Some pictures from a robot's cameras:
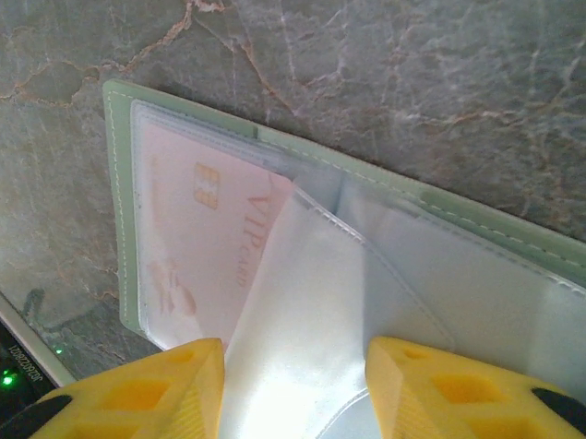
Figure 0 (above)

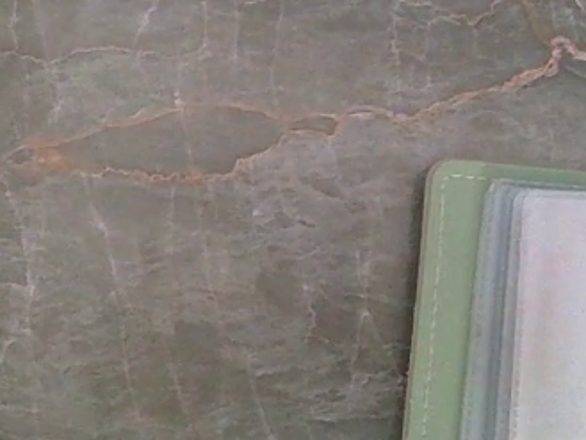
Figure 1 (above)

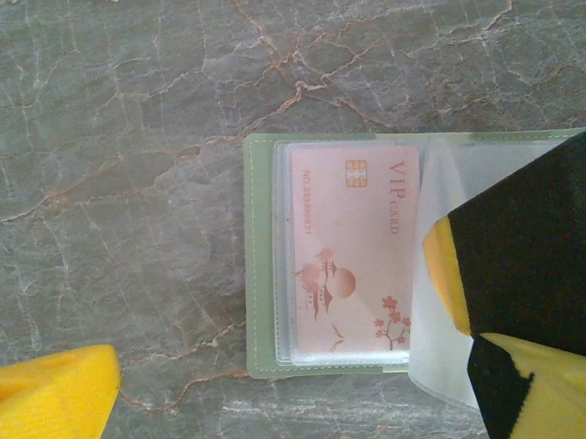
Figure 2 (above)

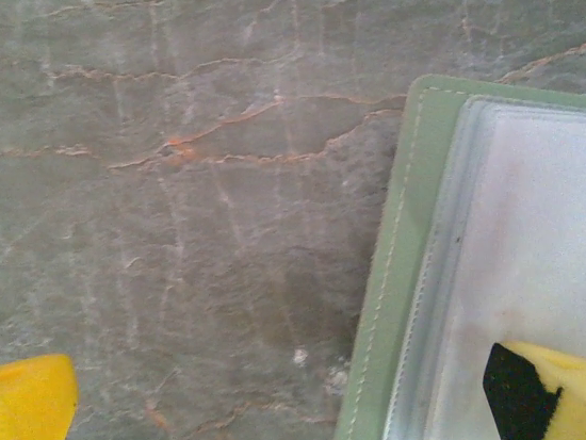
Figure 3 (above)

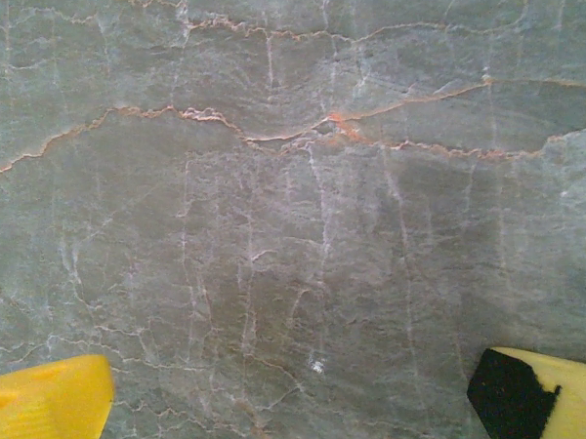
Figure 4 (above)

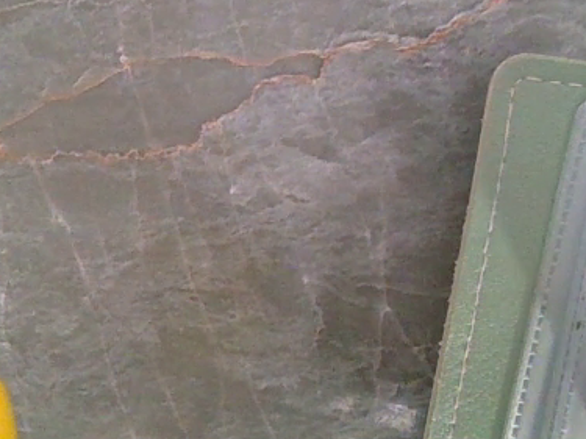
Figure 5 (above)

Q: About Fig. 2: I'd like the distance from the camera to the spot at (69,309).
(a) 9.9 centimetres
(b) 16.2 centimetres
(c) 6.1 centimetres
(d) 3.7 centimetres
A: b
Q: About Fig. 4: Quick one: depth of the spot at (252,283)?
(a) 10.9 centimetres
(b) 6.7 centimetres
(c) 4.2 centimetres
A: a
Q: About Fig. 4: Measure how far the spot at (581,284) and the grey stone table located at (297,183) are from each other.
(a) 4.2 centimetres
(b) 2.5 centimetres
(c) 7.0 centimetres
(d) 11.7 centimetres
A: c
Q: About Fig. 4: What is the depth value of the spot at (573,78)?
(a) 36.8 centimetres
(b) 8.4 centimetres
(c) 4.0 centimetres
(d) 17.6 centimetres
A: b
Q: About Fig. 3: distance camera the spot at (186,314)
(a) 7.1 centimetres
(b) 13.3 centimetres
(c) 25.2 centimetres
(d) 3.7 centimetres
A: b
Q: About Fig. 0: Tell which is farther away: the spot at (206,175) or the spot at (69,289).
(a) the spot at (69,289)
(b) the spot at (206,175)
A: a
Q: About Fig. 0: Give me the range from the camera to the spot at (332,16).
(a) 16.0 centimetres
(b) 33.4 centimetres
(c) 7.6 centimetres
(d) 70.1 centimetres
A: c
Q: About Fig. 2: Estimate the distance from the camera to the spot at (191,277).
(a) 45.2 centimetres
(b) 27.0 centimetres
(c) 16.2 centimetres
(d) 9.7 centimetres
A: c
